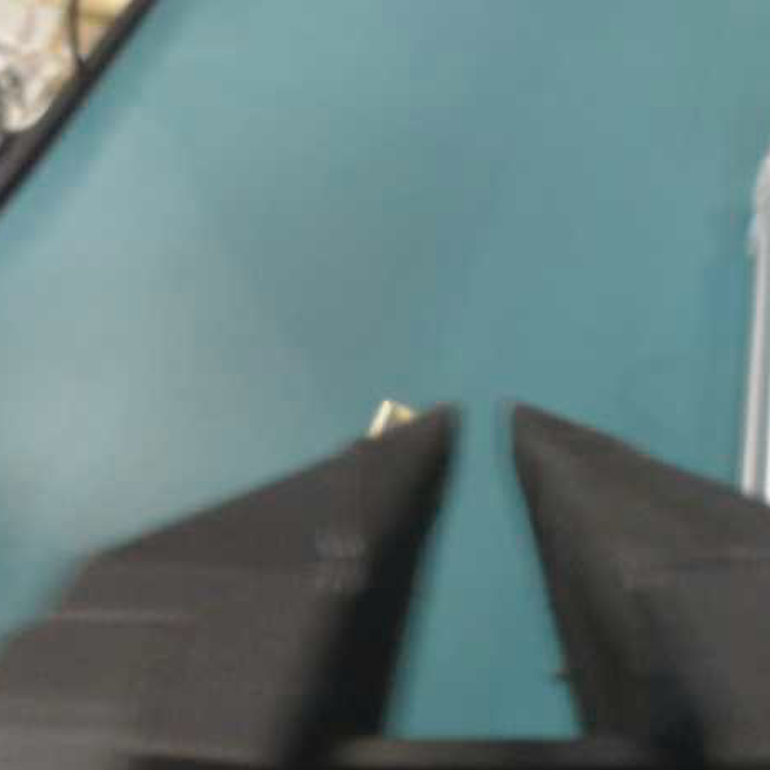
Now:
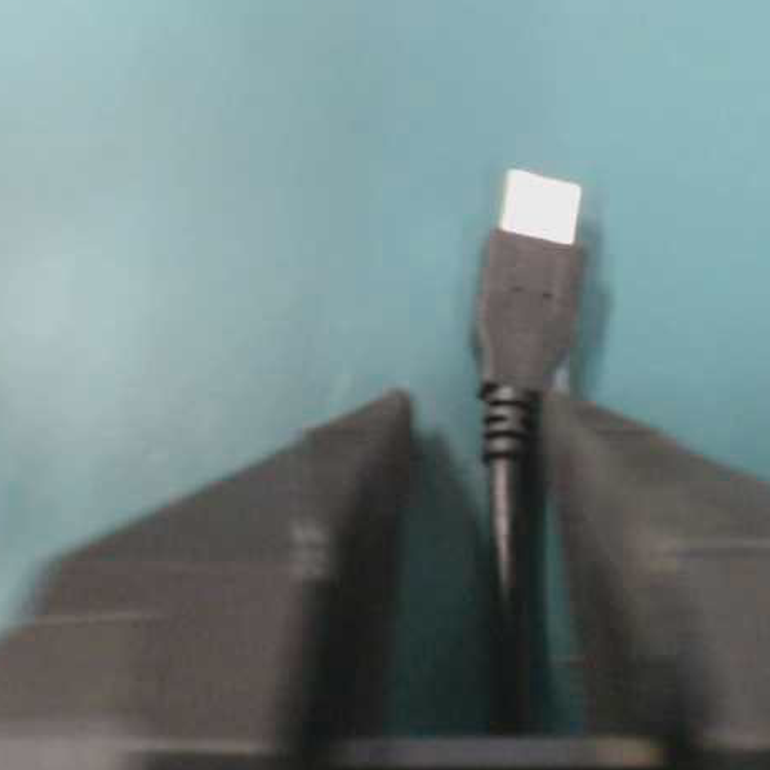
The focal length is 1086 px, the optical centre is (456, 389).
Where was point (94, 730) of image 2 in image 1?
on the gripper
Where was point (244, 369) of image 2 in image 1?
hidden
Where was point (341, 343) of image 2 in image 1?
hidden
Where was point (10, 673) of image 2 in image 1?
on the gripper
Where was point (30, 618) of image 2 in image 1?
on the gripper
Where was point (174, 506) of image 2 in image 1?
on the gripper
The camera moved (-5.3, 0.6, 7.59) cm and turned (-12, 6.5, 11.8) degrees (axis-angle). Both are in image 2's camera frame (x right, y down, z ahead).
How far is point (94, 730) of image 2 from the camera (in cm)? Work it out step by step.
Same point in image 1: it moves with the camera, so can't triangulate
Depth by eye ≈ 8.0 cm
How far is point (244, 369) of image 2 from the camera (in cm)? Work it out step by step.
Same point in image 1: hidden, so can't triangulate
Depth by eye ≈ 16.2 cm
